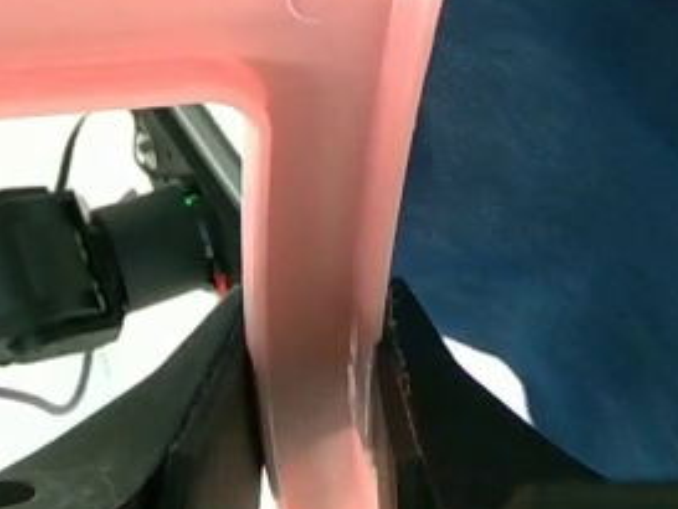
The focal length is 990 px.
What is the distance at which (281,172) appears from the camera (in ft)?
0.311

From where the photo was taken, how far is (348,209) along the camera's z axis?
10.0cm

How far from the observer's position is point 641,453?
0.248 meters

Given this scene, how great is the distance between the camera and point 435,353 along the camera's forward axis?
108 millimetres

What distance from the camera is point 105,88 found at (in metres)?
0.081

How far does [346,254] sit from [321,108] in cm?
1.9

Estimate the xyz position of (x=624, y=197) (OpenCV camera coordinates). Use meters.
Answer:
(0.065, -0.013, 0.224)

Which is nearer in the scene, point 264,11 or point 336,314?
point 264,11

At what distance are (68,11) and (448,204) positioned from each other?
0.665 ft

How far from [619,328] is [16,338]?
341mm

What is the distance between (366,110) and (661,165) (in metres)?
0.137

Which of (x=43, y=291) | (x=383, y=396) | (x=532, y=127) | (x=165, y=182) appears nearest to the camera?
(x=383, y=396)

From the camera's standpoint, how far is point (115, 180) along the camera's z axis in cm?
73.2

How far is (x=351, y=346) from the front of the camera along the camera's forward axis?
115 mm

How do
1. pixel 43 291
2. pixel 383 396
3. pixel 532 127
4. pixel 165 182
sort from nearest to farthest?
pixel 383 396 < pixel 532 127 < pixel 43 291 < pixel 165 182

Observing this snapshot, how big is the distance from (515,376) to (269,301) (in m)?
0.185

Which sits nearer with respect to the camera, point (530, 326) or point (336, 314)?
point (336, 314)

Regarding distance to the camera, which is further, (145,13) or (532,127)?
(532,127)

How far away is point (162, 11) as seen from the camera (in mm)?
80

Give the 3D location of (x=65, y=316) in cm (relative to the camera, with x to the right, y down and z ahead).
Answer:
(-13.7, 3.1, 49.8)

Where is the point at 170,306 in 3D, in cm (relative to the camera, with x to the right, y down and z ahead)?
(-10.7, 3.2, 63.2)

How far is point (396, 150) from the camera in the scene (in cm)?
9.7
